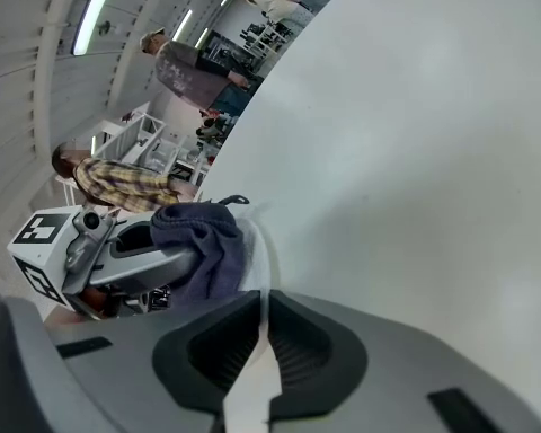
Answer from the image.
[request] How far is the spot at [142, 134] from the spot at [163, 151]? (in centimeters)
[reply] 119.3 cm.
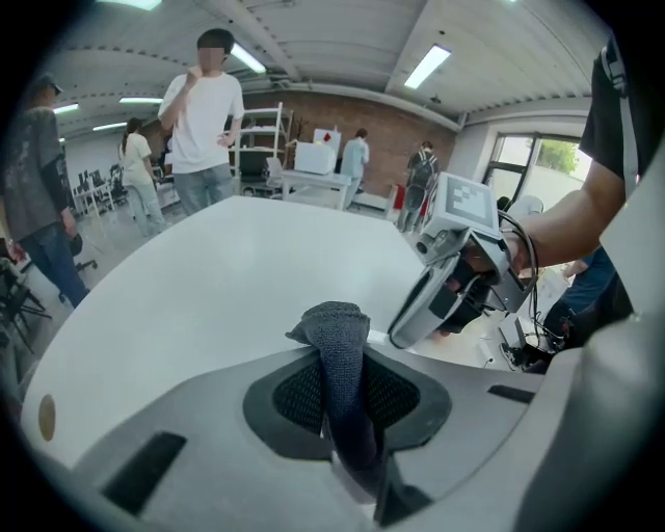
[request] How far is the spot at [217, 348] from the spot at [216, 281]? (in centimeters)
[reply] 11.0 cm.
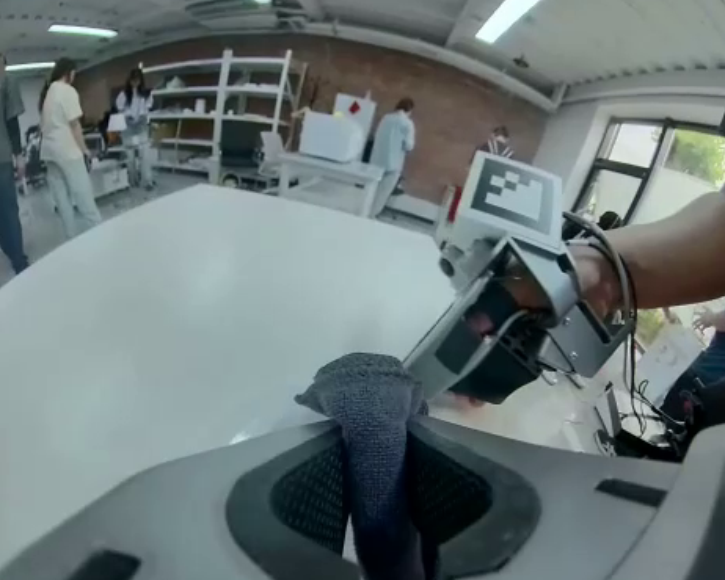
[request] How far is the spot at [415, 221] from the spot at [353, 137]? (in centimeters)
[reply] 279.4 cm.
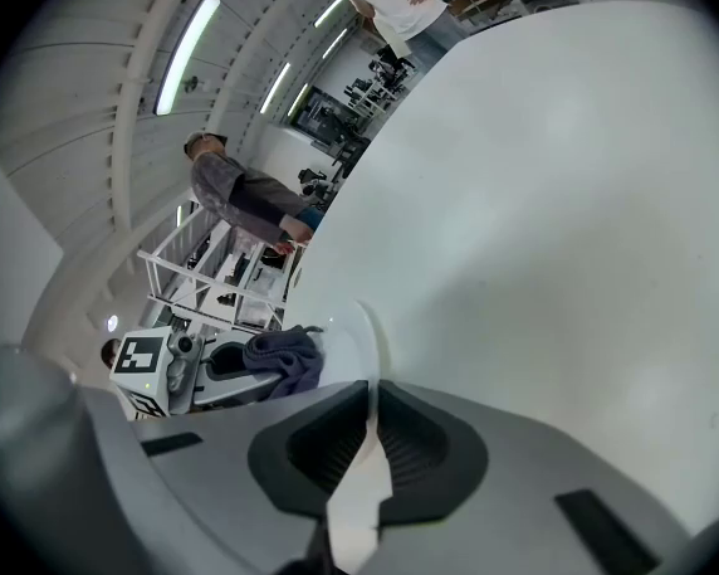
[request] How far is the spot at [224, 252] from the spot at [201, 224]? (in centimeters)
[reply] 53.6 cm.
